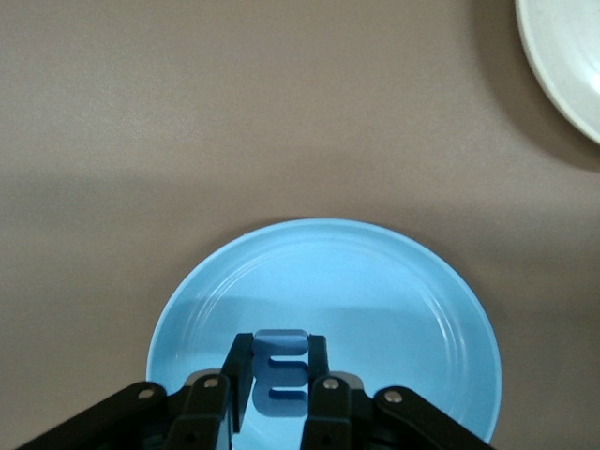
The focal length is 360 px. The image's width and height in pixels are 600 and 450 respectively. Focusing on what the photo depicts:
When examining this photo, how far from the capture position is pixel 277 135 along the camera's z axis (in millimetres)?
207

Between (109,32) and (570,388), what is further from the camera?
(570,388)

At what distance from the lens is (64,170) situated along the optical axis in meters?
0.212

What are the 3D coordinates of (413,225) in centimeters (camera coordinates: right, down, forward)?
(6.5, -0.2, 21.3)

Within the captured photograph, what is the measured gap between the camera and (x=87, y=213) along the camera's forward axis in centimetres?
21.6

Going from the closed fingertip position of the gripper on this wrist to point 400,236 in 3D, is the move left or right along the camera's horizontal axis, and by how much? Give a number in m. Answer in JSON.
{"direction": "right", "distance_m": 0.060}

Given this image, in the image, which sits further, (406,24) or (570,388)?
(570,388)

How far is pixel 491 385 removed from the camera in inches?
7.90

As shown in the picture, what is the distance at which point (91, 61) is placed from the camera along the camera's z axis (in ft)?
0.665

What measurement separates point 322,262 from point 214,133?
96mm

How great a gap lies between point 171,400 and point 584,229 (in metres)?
0.234

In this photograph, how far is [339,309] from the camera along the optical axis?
0.707ft

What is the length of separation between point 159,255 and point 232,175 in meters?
0.066

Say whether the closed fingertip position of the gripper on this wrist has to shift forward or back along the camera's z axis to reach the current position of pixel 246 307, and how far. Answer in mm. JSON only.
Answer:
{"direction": "forward", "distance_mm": 52}

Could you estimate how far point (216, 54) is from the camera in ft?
0.659

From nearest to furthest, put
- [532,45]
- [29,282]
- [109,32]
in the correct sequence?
[532,45]
[109,32]
[29,282]

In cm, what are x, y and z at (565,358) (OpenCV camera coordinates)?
(16.3, 8.0, 22.3)

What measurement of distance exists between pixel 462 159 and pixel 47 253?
254mm

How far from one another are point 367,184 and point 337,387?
0.124 metres

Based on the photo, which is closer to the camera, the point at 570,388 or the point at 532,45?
the point at 532,45

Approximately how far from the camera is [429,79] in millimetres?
200

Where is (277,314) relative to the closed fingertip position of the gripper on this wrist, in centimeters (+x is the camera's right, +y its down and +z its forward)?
(-0.5, -1.1, 5.3)

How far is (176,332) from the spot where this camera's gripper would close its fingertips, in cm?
7.4

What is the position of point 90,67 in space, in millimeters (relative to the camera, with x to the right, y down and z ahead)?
(-120, -91, 203)

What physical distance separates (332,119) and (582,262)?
170mm

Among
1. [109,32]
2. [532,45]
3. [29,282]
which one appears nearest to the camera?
[532,45]

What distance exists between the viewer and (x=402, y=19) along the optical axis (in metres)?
0.196
